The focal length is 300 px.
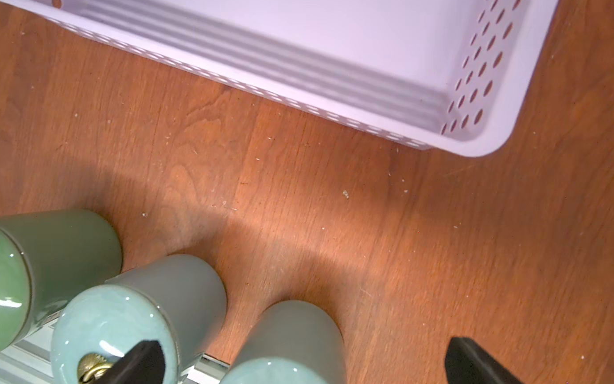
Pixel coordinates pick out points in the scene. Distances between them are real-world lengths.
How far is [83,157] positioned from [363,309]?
0.866 feet

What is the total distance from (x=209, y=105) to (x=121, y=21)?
0.332ft

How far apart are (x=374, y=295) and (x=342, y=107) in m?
0.146

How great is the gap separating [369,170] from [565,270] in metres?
0.158

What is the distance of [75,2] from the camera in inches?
9.73

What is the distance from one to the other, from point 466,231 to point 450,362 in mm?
153

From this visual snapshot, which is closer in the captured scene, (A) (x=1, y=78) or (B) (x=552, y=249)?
(B) (x=552, y=249)

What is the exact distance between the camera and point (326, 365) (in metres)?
0.169

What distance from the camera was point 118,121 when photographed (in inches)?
9.96

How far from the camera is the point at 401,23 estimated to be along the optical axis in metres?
0.224

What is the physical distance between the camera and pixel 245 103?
240 millimetres

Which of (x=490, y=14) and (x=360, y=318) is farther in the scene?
(x=360, y=318)

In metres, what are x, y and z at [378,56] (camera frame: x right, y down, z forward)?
(0.055, -0.097, 0.227)

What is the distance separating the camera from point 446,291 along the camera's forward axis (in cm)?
22.8

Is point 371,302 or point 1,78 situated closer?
point 371,302

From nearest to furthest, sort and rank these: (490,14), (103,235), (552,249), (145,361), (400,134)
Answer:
(145,361), (400,134), (490,14), (552,249), (103,235)

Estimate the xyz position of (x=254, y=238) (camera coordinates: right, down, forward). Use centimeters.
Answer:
(-4.2, 3.5, 24.4)

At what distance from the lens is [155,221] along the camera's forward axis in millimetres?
253

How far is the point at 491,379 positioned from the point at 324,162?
0.572 feet

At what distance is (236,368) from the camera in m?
0.159

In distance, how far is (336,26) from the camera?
22.9 centimetres

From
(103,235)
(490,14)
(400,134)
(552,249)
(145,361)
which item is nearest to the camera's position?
(145,361)

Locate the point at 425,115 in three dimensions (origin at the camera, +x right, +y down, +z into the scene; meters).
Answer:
(0.089, -0.054, 0.224)
